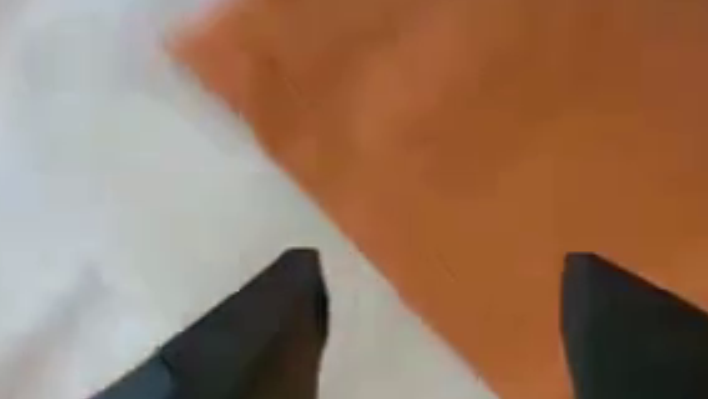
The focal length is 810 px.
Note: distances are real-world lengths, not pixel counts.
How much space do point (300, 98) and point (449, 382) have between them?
7.3cm

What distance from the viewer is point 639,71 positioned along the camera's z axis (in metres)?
0.158

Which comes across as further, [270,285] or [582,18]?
[582,18]

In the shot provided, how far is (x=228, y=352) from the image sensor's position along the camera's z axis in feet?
0.248

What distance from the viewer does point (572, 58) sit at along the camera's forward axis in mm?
157

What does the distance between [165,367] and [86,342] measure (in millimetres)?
118

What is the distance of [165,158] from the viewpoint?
16.6cm

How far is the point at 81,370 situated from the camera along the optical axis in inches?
7.25

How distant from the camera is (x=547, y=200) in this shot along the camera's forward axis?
16.8 centimetres

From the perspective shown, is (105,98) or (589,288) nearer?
(589,288)

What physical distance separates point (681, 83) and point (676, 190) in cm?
2.3

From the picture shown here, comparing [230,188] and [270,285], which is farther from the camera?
[230,188]

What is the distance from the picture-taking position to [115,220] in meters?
0.171

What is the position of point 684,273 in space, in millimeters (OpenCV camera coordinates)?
(71, 16, 173)

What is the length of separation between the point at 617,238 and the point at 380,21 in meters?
0.068

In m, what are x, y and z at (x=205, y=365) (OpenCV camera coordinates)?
(-0.013, 0.015, 0.073)

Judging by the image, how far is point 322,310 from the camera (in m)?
0.103

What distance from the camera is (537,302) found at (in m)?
0.177

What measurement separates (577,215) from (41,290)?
0.116m

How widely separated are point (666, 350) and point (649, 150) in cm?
9.5

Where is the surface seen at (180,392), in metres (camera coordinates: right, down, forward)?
(-0.014, 0.016, 0.068)
